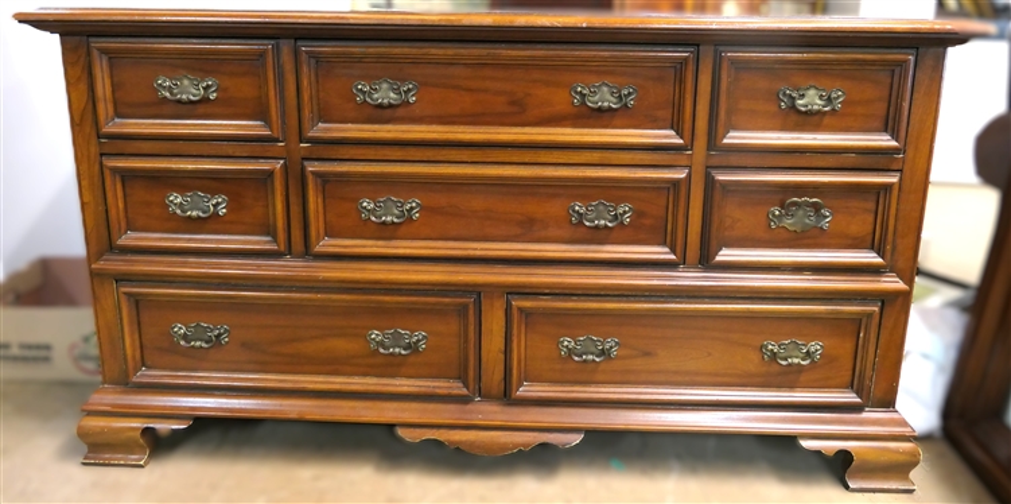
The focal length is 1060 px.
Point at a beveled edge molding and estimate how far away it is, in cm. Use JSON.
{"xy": [493, 413], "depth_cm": 196.5}
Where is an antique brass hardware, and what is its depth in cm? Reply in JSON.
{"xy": [385, 92], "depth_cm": 182.2}
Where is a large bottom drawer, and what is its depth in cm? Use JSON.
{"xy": [691, 349], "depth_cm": 192.9}
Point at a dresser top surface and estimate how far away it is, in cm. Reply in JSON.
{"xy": [500, 22], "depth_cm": 175.6}
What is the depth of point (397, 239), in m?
1.899
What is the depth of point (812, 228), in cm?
185.9
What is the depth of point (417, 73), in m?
1.817
